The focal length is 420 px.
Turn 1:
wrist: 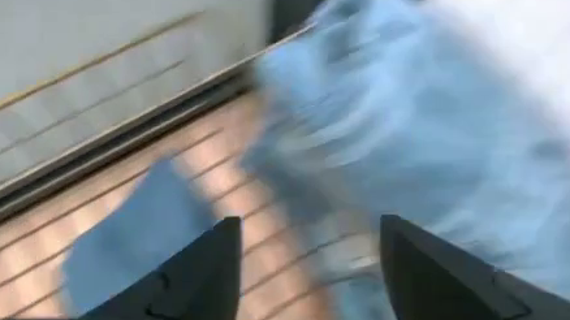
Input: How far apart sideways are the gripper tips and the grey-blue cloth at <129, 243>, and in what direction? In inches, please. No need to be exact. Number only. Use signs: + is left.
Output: 4
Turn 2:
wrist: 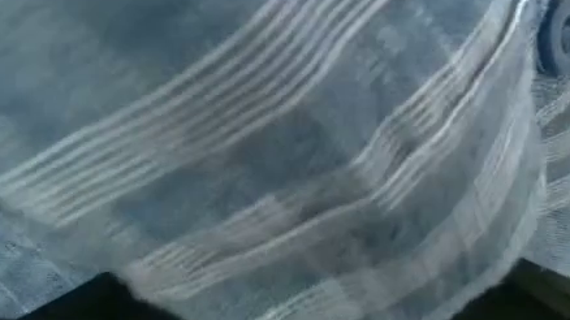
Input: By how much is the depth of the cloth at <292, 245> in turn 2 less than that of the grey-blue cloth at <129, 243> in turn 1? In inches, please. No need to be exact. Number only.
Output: 9
